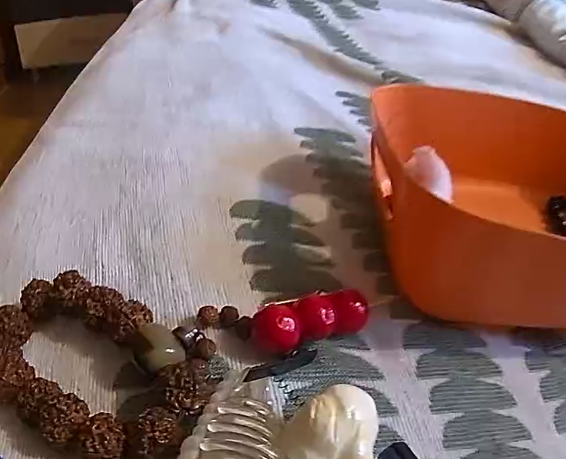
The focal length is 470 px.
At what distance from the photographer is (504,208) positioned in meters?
0.298

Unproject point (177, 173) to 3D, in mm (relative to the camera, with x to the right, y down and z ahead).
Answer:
(-61, -34, 278)

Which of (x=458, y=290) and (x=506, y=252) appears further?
(x=458, y=290)

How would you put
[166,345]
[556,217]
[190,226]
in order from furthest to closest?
[556,217], [190,226], [166,345]

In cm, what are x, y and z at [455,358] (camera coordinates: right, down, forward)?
(8.0, 5.4, 20.2)

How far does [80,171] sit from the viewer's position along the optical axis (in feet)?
0.941

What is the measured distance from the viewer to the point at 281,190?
0.279 meters

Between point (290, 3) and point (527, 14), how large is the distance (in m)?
0.472

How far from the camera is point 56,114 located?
0.391 metres

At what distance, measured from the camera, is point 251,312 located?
203mm

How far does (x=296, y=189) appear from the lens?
0.929 ft

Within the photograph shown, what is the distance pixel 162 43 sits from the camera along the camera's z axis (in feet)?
1.616

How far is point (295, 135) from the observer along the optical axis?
0.333 metres

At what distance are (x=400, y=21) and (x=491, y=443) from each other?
668mm

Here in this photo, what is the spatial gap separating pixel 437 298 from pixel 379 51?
0.419m

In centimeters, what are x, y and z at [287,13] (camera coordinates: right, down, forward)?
(2.0, -31.1, 63.6)

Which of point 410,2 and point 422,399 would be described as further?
point 410,2

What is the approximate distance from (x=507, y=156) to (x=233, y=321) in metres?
0.232

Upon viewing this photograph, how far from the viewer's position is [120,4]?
131.7 cm

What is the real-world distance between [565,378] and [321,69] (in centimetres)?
35.5

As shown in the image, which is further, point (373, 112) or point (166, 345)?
point (373, 112)

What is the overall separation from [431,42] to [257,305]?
53.4 cm

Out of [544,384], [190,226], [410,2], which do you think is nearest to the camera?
[544,384]
